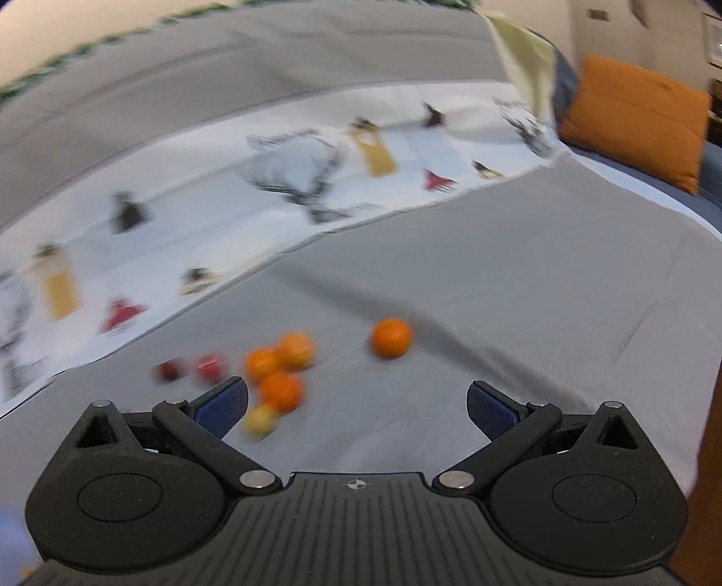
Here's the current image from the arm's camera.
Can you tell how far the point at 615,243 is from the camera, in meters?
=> 0.411 m
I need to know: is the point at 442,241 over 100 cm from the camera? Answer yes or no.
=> no
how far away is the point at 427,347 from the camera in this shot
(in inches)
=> 12.1 in
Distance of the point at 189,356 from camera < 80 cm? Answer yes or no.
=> yes
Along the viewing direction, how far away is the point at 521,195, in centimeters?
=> 56.2 cm
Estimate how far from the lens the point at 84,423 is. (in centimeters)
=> 6.5 cm
